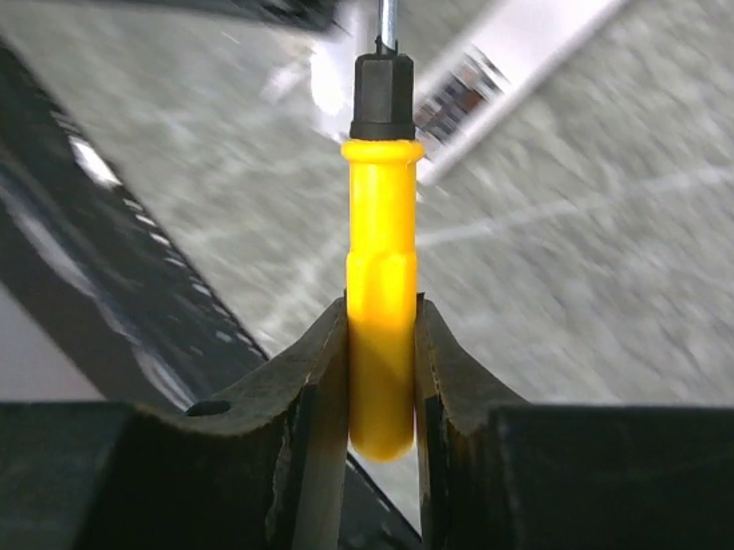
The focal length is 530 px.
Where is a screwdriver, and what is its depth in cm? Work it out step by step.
Pixel: (382, 152)
Edges: (350, 195), (415, 195)
Span in pixels = 415 - 350 = 65 px
Physical span ~ 1.5 cm
Depth = focal length * physical span / span in pixels = 530 * 1.5 / 65 = 12.2 cm
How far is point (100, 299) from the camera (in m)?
0.325
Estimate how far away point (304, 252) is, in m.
0.295
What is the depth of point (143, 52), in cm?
27.6
